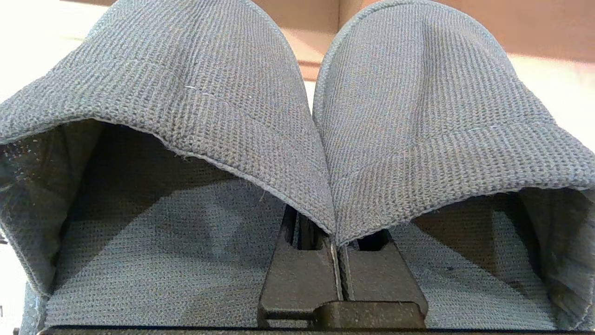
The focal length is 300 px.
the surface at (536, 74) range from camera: 74.5cm.
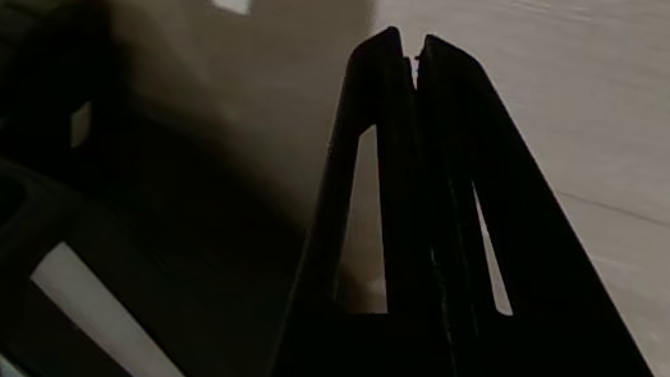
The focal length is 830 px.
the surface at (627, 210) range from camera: 48.9cm.
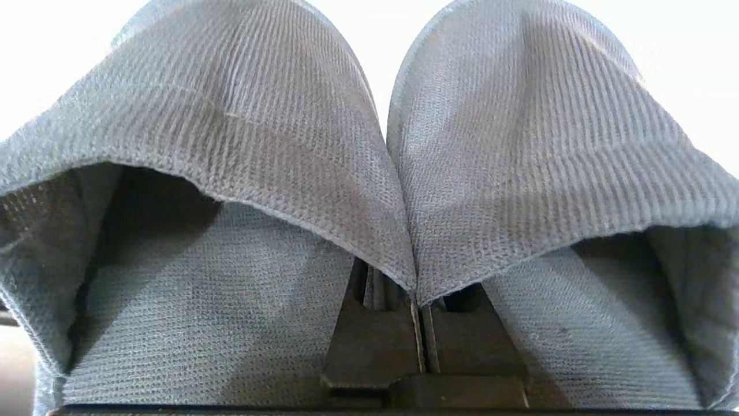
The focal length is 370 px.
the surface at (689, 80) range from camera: 45.2cm.
